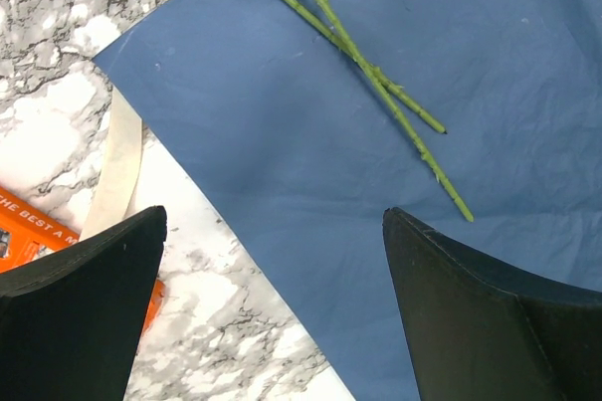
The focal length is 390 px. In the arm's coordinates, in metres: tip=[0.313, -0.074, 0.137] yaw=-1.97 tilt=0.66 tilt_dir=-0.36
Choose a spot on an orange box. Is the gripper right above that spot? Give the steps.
Orange box: pixel (9, 231)
Going straight down, the gripper lands at: (284, 157)
Error right in the picture: about -0.183 m
Error up in the picture: about -0.047 m
Picture right, in the arm's axes = (cos(yaw), sin(yaw)) = (cos(-1.97), sin(-1.97)) = (-0.389, -0.921)
Picture up, in the arm's axes = (-sin(yaw), cos(yaw)) = (0.921, -0.389)
Move = error right * picture right + error up * picture up = -0.183 * (-0.389, -0.921) + (-0.047) * (0.921, -0.389) = (0.028, 0.187) m
Target = tip + move = (0.313, -0.074) + (0.028, 0.187) = (0.341, 0.113) m
Length of the move = sqrt(0.028^2 + 0.187^2) = 0.189 m
Lined up (within 0.02 m)? 0.189 >= 0.02, so no
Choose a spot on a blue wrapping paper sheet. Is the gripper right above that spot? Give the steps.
Blue wrapping paper sheet: pixel (482, 15)
Going straight down, the gripper lands at: (284, 157)
Error right in the picture: about 0.124 m
Error up in the picture: about 0.091 m
Picture right, in the arm's axes = (cos(yaw), sin(yaw)) = (cos(-1.97), sin(-1.97)) = (-0.389, -0.921)
Picture up, in the arm's axes = (-sin(yaw), cos(yaw)) = (0.921, -0.389)
Move = error right * picture right + error up * picture up = 0.124 * (-0.389, -0.921) + 0.091 * (0.921, -0.389) = (0.036, -0.150) m
Target = tip + move = (0.313, -0.074) + (0.036, -0.150) = (0.349, -0.224) m
Length of the move = sqrt(0.036^2 + (-0.150)^2) = 0.154 m
Lined up (within 0.02 m)? 0.154 >= 0.02, so no
